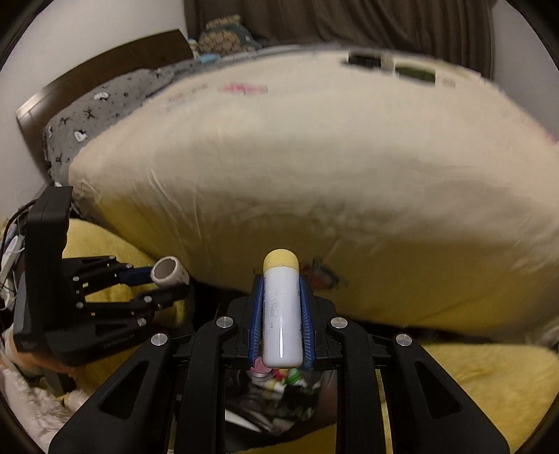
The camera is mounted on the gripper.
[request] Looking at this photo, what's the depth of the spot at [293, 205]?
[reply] 0.161 m
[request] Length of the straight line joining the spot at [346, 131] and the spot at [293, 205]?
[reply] 0.070 m
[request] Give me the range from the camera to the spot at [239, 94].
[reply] 0.254 m
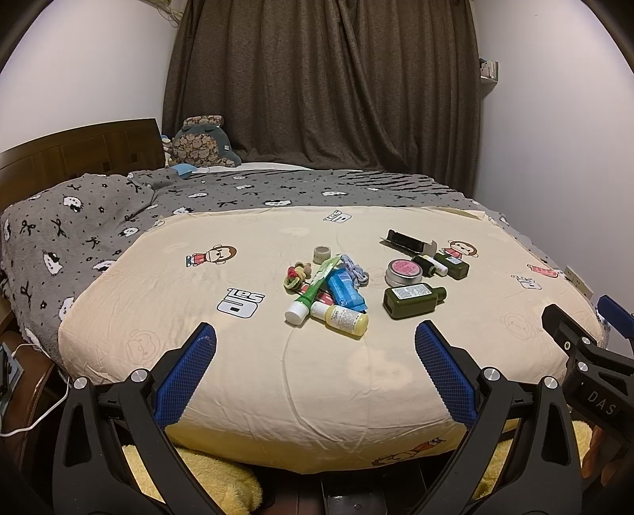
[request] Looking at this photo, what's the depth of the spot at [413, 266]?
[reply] 0.426 m
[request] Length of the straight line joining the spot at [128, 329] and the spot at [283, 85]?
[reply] 1.746 m
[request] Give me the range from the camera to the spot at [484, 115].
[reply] 1.452 m
